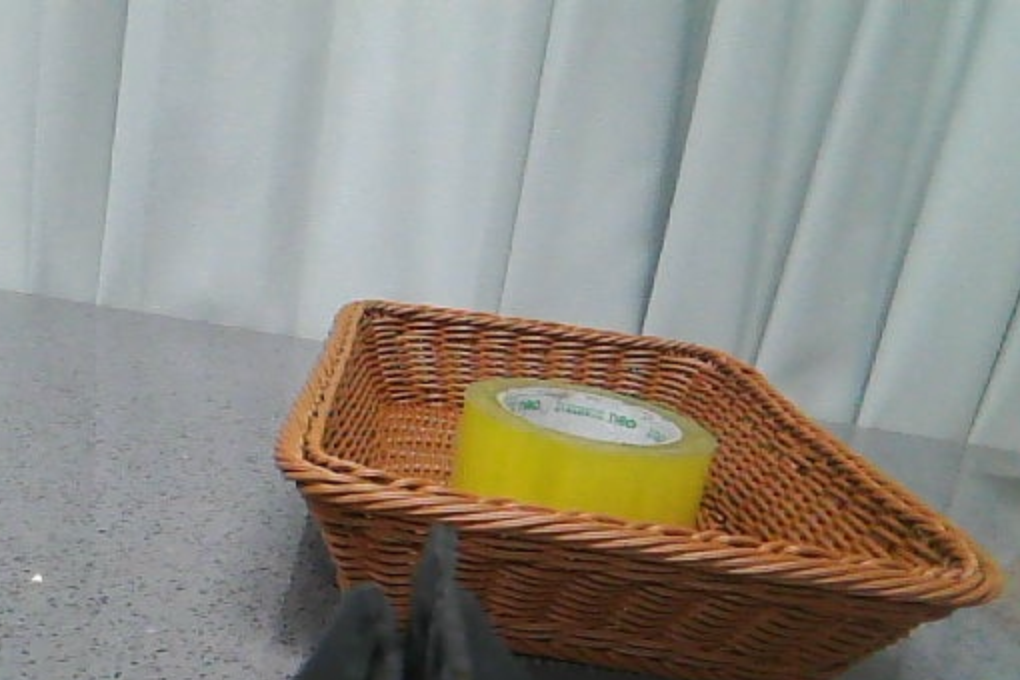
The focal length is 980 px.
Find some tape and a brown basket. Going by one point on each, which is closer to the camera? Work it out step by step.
Tape: at (557, 445), depth ~ 38.3 cm
Brown basket: at (813, 561), depth ~ 29.7 cm
Comparison: 29.7 < 38.3
Answer: brown basket
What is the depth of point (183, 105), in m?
0.73
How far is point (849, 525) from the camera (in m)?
0.40
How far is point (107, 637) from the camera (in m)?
0.32
